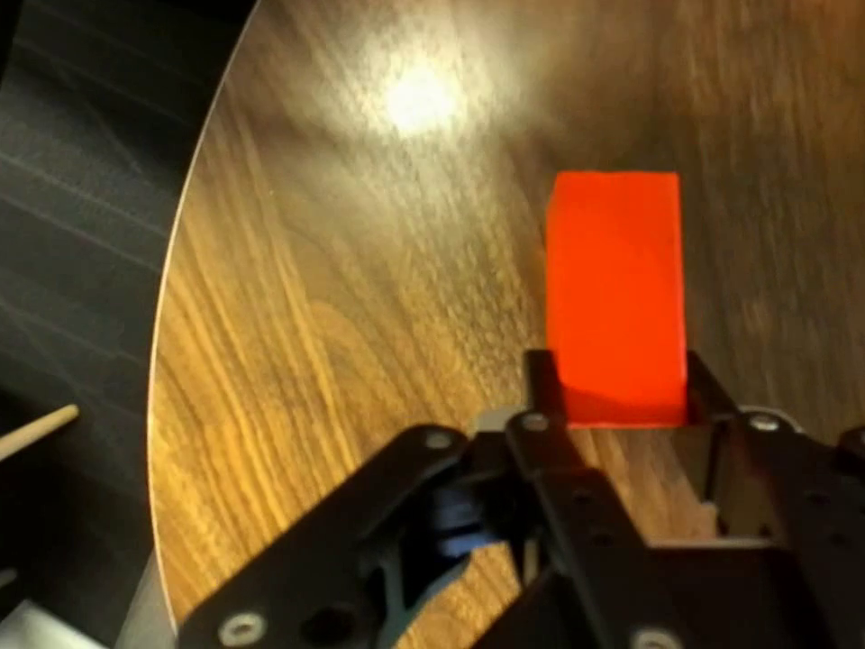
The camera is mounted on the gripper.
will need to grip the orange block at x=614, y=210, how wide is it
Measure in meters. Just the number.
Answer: 0.032
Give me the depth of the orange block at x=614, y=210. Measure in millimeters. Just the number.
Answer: 159
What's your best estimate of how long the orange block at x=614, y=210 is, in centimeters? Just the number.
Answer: 6.1
